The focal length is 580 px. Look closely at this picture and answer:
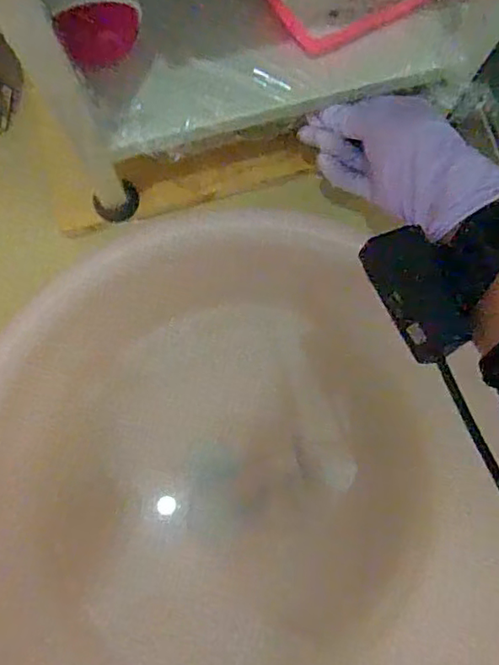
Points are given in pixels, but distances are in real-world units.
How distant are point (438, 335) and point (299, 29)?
0.24m

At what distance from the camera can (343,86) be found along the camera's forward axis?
39.9 cm

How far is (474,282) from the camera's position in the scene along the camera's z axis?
1.005 feet

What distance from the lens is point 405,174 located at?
35.2cm

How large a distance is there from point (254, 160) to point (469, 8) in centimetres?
19.7

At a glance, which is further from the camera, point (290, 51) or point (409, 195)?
point (290, 51)

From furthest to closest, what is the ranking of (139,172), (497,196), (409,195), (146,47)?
(139,172) → (146,47) → (409,195) → (497,196)

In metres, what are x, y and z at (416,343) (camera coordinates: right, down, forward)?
(0.087, 0.006, 0.305)

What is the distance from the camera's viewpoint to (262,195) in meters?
0.52

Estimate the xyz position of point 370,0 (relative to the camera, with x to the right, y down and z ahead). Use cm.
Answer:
(8.6, -23.5, 40.4)

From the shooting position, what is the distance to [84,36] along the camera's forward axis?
37.4 cm

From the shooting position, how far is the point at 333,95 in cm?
40.2

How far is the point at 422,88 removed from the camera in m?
0.42

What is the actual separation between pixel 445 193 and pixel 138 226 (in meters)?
0.27

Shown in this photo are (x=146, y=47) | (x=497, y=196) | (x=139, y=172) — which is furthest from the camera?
(x=139, y=172)

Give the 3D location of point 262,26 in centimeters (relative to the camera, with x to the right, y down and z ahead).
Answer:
(0.9, -21.4, 40.0)

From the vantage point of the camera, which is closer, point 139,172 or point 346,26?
point 346,26

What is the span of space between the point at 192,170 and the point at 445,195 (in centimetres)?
24.0

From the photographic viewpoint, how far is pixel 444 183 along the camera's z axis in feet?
1.08

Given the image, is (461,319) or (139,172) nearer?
(461,319)

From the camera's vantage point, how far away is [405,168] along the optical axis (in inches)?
13.89

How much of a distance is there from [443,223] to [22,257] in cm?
37.0
